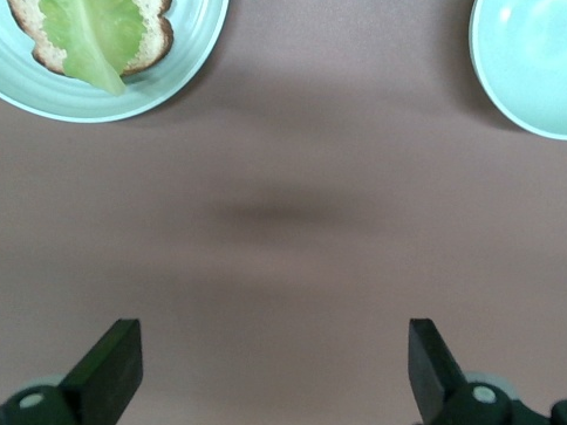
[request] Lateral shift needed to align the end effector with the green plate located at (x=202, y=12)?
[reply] 5.7 cm to the left.
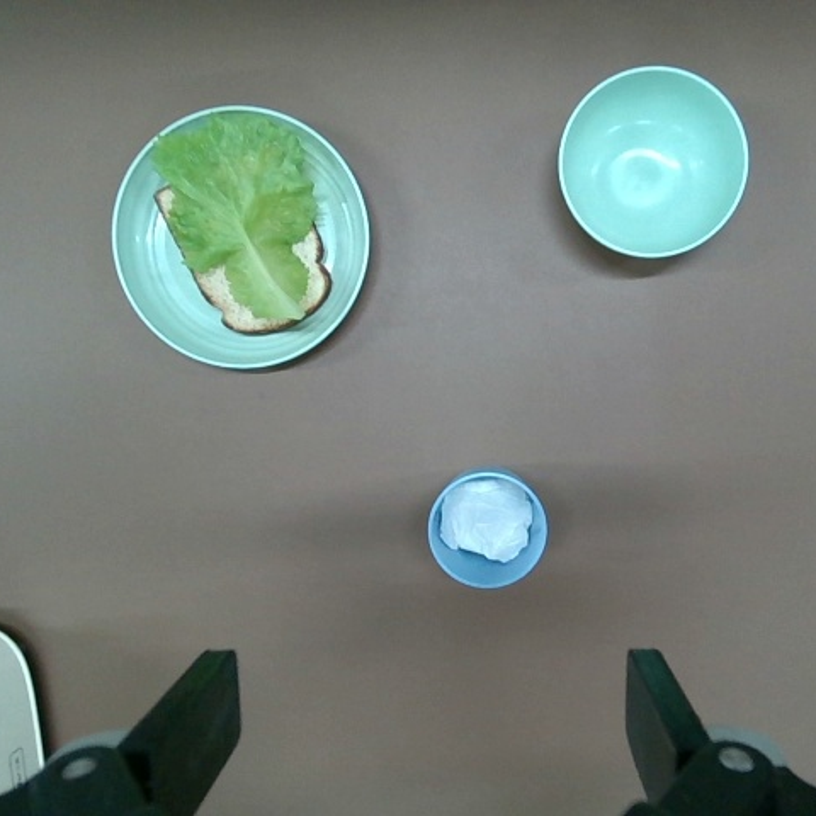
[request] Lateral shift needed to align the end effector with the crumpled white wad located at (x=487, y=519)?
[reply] 1.8 cm to the right.
